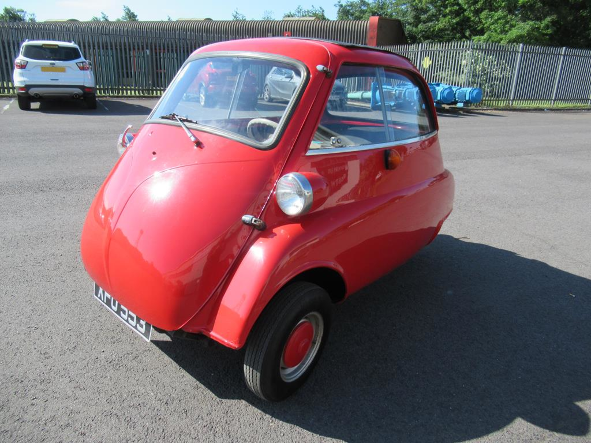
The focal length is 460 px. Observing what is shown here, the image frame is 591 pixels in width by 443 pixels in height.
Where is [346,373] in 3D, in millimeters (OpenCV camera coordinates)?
(310, 924, 2771)

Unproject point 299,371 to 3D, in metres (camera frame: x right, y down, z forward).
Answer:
(0.02, 0.85, 2.59)

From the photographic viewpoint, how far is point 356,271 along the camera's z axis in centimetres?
286

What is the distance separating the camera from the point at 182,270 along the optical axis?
2.21 metres

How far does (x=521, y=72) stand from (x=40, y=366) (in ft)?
74.0

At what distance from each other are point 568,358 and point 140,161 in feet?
9.95

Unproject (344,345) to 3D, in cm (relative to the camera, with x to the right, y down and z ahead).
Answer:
(32, 83, 304)

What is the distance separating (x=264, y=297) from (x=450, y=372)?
1.41 metres

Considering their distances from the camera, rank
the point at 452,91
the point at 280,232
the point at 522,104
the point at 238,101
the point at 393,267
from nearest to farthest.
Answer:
the point at 280,232 → the point at 238,101 → the point at 393,267 → the point at 452,91 → the point at 522,104

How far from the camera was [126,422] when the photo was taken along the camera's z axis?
90.8 inches

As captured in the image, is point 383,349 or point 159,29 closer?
point 383,349

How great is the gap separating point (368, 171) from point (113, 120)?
10.1 m

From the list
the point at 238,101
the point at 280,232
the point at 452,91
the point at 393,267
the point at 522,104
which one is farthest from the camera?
the point at 522,104

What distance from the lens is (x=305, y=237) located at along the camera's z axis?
2.39 metres

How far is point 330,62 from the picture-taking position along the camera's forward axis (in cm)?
269

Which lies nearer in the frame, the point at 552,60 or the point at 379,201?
the point at 379,201

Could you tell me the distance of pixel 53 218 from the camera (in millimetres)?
4789

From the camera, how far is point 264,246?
2.27m

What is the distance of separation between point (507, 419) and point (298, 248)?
150 centimetres

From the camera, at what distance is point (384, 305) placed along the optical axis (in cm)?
356

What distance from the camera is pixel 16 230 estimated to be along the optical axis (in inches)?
174

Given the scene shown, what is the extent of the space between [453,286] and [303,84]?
7.56 feet

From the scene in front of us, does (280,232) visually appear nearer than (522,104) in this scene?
Yes
